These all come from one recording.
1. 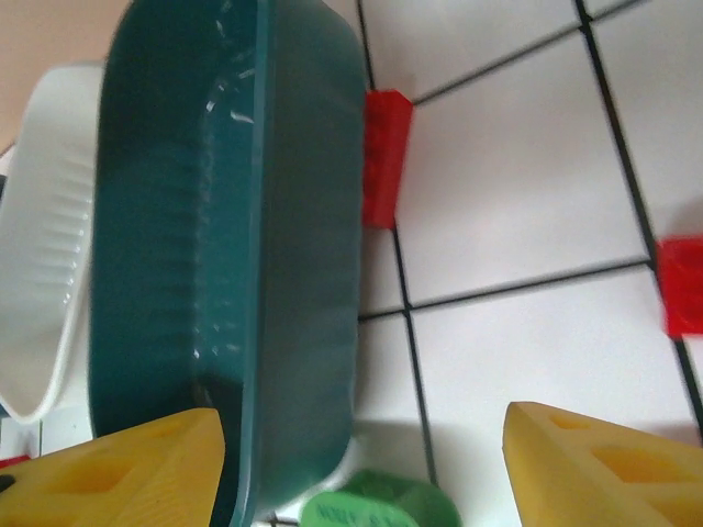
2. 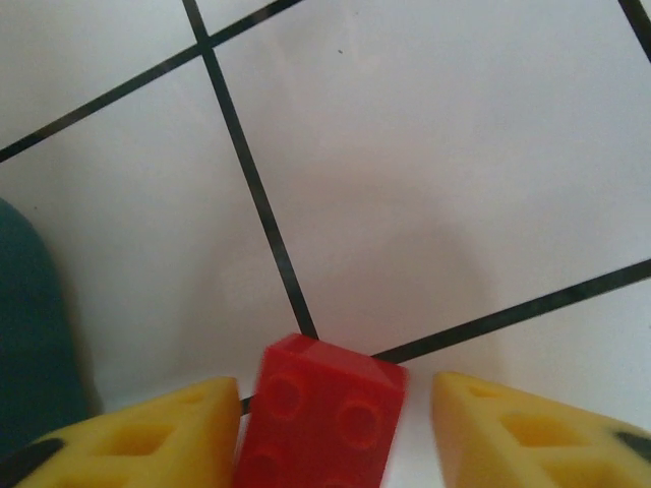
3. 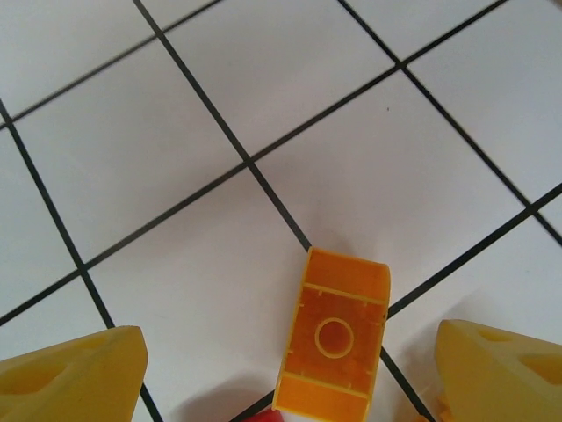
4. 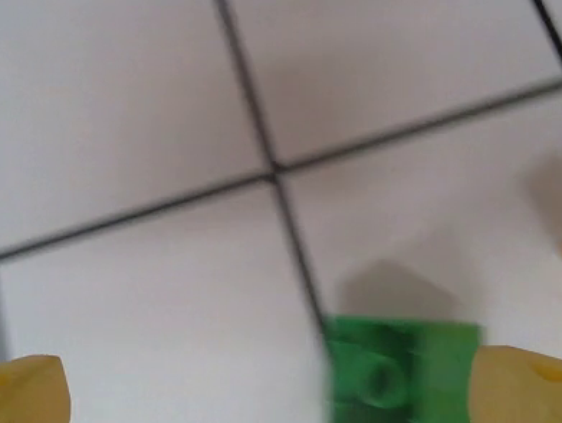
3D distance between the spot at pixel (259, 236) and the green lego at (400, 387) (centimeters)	6.1
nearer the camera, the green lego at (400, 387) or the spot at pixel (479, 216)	green lego at (400, 387)
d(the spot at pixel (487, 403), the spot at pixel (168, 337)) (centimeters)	10.8
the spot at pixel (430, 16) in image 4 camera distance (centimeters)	18.8
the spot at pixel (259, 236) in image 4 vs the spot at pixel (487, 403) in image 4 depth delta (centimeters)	8.9
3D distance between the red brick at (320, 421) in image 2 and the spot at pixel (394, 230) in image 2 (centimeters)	4.9
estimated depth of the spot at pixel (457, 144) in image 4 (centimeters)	18.0
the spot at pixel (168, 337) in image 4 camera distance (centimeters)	17.6
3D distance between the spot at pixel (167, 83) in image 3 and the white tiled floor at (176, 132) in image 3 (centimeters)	3.2
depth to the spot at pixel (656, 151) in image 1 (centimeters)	15.6
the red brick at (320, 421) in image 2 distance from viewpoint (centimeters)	7.8
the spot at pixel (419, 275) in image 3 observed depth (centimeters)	16.2
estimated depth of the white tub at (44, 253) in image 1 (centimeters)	41.5
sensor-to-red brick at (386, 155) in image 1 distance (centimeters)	20.5
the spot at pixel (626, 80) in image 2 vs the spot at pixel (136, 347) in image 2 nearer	spot at pixel (626, 80) in image 2
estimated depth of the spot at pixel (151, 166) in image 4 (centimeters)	18.5
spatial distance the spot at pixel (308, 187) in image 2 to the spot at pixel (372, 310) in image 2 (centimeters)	3.6
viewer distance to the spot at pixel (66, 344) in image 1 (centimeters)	27.6
